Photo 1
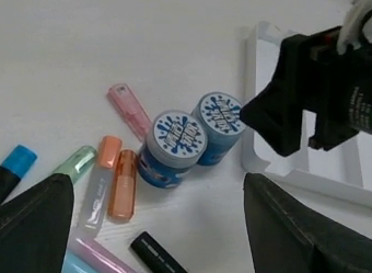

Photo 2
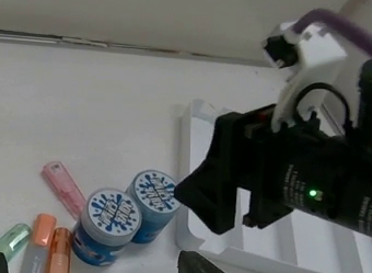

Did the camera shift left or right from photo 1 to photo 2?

Right.

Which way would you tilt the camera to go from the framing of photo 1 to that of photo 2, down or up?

Up.

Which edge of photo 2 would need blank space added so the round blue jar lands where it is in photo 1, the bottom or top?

Bottom.

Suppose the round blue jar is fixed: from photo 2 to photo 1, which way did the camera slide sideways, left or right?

Left.

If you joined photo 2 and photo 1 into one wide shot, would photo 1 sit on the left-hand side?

Yes.

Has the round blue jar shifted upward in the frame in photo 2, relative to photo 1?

No.

